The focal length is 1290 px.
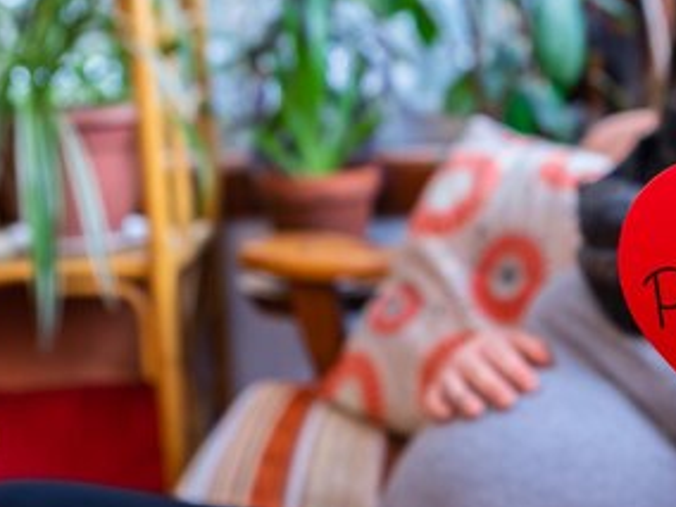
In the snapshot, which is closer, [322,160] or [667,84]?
[667,84]

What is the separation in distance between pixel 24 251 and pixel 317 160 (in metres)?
0.49

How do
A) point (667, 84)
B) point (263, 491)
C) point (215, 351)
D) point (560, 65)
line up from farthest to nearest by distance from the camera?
1. point (215, 351)
2. point (560, 65)
3. point (263, 491)
4. point (667, 84)

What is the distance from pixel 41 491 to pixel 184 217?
1.05 meters

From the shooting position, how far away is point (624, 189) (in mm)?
1089

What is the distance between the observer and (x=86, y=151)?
1983 millimetres

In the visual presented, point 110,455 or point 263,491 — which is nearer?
point 263,491

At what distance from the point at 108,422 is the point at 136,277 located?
0.87 ft

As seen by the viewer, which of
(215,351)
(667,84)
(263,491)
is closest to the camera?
(667,84)

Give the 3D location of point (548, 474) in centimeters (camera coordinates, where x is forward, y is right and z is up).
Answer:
(100, 17, -17)

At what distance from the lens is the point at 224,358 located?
248 cm

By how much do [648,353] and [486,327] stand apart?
19.6 inches

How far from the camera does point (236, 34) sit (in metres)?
2.55

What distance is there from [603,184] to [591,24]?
131 cm

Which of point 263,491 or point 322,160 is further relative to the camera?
point 322,160

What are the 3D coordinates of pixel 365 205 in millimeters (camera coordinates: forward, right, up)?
(2187, 47, 80)

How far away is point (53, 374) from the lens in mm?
2143

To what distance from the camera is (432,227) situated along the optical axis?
1674 mm

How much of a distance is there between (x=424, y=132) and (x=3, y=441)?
1.06m

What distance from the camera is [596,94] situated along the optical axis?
93.6 inches

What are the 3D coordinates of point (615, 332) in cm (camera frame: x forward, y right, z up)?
(110, 24, -7)

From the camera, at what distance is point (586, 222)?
3.59 ft

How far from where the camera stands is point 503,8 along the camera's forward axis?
2.30 meters
